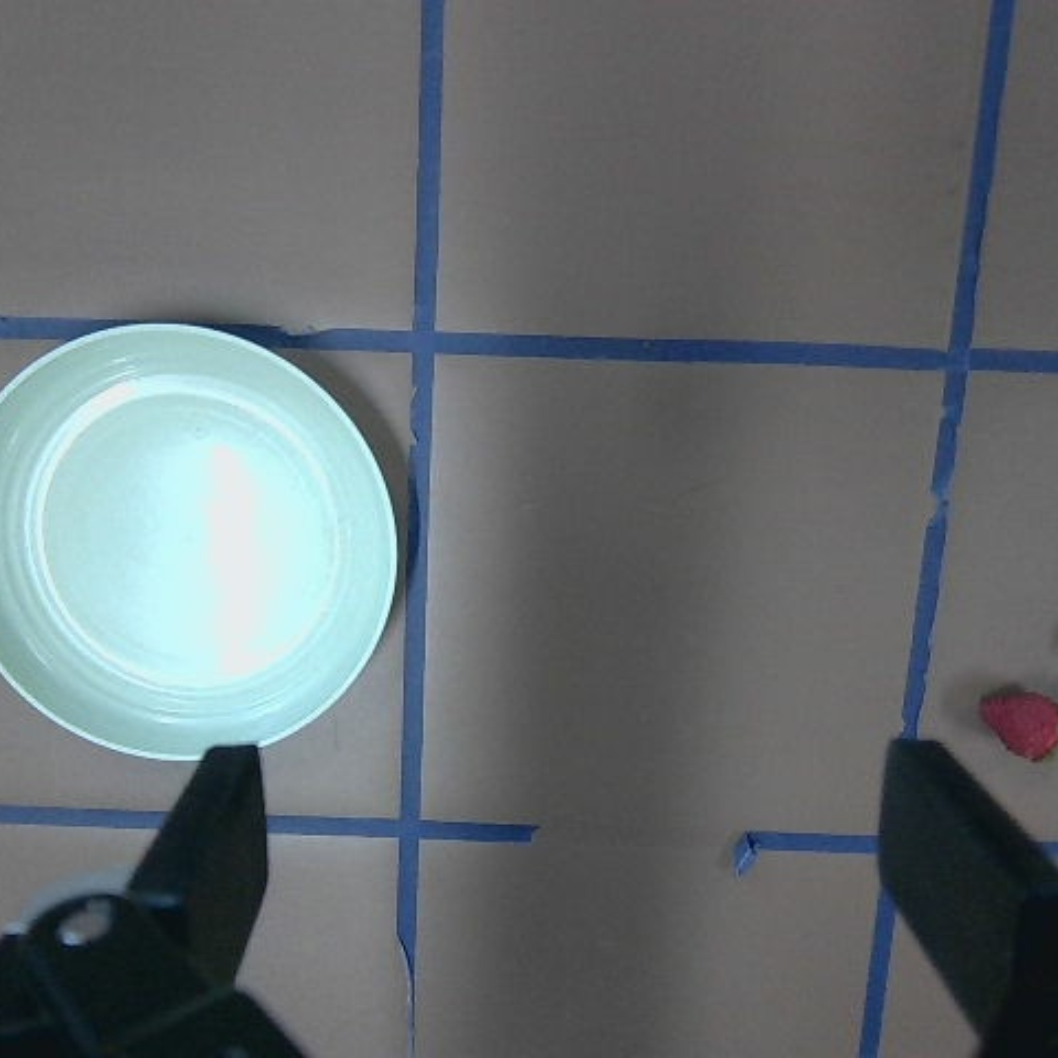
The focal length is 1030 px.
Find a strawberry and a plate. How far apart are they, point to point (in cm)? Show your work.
Strawberry: at (1023, 717), depth ≈ 47.0 cm
Plate: at (173, 519), depth ≈ 46.6 cm
Difference in the image plane ≈ 39.7 cm
Depth difference = 47.0 - 46.6 = 0.4 cm
Total distance = √(difference in the image plane² + depth difference²) = √(39.7² + 0.4²) = 39.7 cm
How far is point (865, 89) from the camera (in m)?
0.429
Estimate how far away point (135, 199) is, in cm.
44.1
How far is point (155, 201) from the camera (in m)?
0.441
